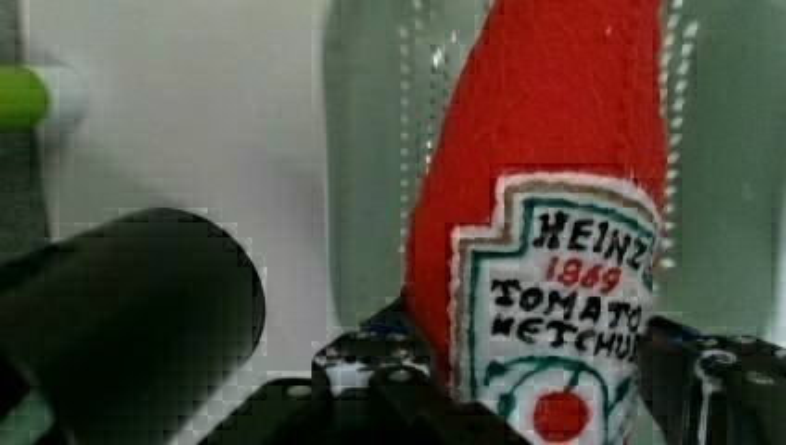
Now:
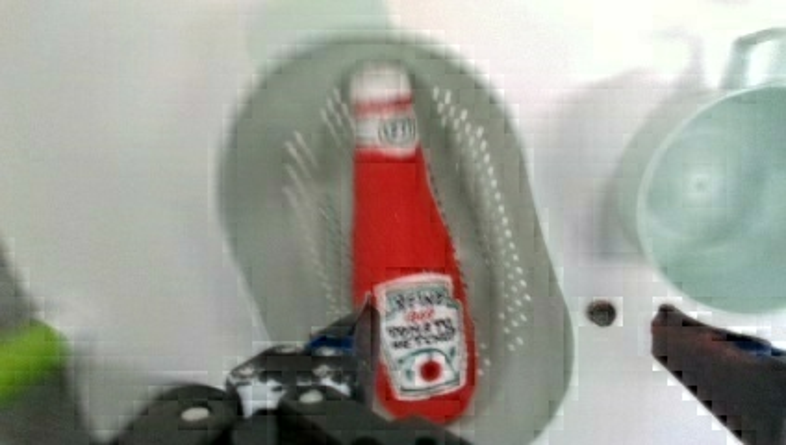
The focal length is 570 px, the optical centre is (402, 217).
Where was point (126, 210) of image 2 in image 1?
out of view
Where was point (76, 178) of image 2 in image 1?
out of view
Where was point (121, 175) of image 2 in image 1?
out of view
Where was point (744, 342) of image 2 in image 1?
on the gripper
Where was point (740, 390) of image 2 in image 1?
on the gripper
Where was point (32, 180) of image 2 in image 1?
out of view
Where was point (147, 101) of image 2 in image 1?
out of view
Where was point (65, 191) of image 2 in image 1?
out of view
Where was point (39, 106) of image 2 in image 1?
out of view
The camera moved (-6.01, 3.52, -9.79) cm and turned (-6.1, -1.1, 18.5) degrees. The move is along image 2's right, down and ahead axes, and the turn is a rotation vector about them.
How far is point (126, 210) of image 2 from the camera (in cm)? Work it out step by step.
Match in image 1: out of view, so can't triangulate
Depth ≈ 36.6 cm
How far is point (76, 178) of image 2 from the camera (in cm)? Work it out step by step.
Match in image 1: out of view, so can't triangulate
Depth ≈ 36.5 cm
